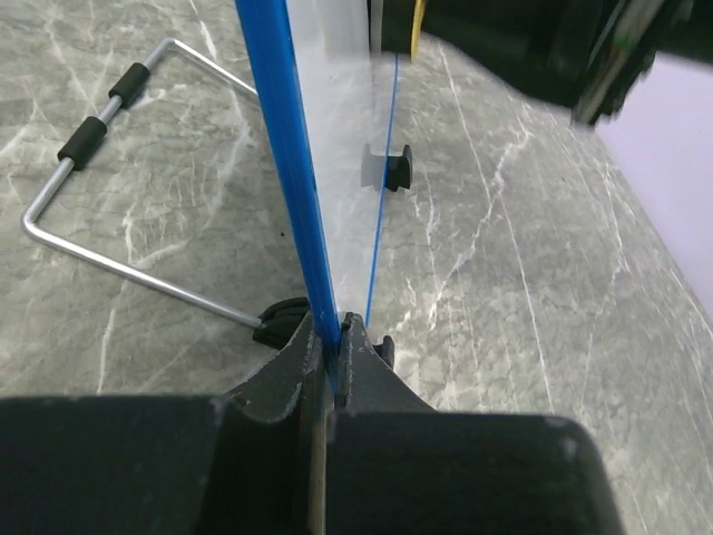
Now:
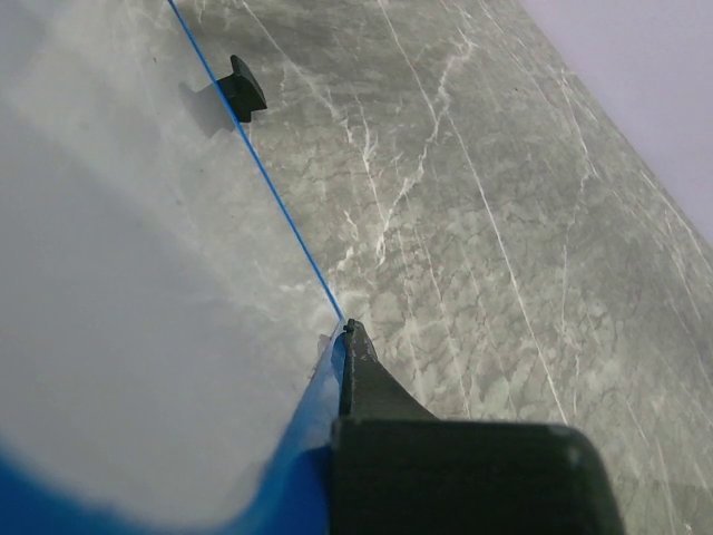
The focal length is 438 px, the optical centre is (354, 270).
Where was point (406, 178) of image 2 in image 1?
[459, 254]
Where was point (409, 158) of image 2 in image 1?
[464, 236]
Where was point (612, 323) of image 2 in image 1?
[626, 414]
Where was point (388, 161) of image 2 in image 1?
[446, 236]
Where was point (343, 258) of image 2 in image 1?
[402, 320]
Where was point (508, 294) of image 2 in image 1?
[536, 372]
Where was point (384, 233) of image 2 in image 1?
[437, 302]
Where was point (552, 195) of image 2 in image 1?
[584, 284]
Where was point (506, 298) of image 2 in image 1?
[533, 375]
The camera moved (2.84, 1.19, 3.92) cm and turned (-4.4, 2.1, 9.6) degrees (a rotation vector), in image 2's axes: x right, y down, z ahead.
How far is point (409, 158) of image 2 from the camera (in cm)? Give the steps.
In image 1: (464, 236)
Lens distortion: small
With the camera's turn undone = (464, 236) rotated by (4.4, -2.1, -9.6) degrees = (438, 186)
Parallax in x = 438 - 409 = 29 px
Pixels from centre = 438 - 354 = 84 px
Depth = (focal length * move right - pixels from centre * move ahead) / parallax = (438 * 2.84 - 84 * 3.92) / 29 = (1243.92 - 329.28) / 29 = 914.64 / 29 = 31.5 cm
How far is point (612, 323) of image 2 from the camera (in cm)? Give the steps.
In image 1: (626, 414)
Lens distortion: small
With the camera's turn undone = (626, 414) rotated by (4.4, -2.1, -9.6) degrees = (616, 331)
Parallax in y = 331 - 323 = 8 px, too small to triangulate
Estimated depth: about 34.2 cm
